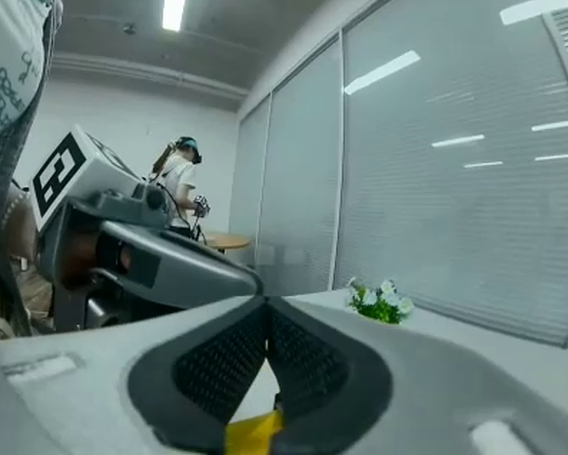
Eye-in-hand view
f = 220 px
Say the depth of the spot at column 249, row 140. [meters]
2.630

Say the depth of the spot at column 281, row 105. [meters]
1.928

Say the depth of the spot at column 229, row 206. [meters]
3.190

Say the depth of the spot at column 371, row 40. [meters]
0.956

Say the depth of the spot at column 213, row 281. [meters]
0.115

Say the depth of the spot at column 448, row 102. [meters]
0.674

